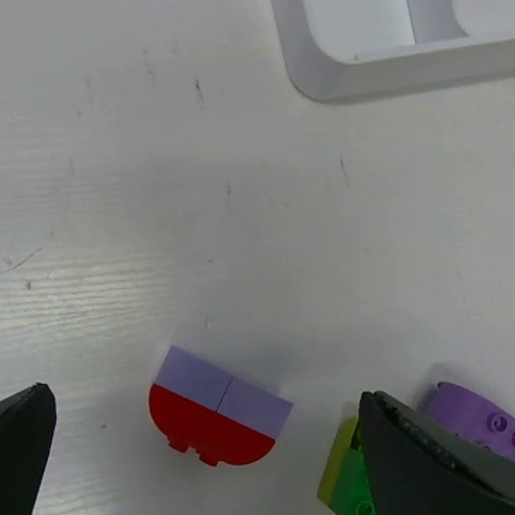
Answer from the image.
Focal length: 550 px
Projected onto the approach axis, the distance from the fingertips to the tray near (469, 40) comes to 7.8 inches.
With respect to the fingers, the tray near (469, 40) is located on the right.
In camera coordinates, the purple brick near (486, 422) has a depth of 10.6 inches.
